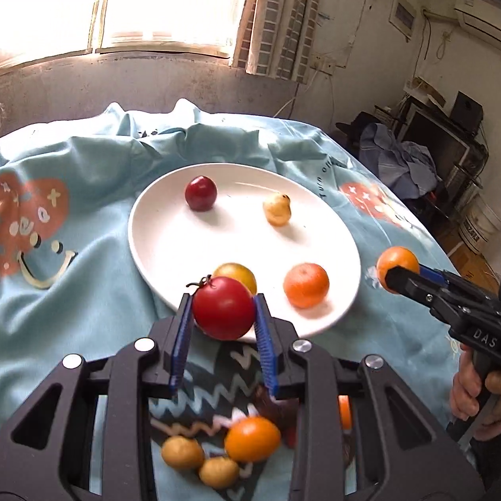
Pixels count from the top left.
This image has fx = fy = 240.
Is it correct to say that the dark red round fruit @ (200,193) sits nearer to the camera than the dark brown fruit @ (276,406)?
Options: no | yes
no
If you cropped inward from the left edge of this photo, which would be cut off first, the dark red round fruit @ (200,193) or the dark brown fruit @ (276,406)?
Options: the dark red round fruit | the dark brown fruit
the dark red round fruit
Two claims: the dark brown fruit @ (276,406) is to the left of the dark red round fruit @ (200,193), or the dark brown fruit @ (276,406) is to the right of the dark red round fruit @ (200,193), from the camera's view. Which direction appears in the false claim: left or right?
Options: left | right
left
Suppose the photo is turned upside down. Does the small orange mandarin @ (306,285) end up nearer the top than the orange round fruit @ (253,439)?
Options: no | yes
no
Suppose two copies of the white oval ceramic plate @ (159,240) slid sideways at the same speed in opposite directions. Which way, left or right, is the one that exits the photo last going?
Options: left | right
right
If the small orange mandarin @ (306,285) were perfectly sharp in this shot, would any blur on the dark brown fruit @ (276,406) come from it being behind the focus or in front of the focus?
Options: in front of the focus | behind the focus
in front of the focus
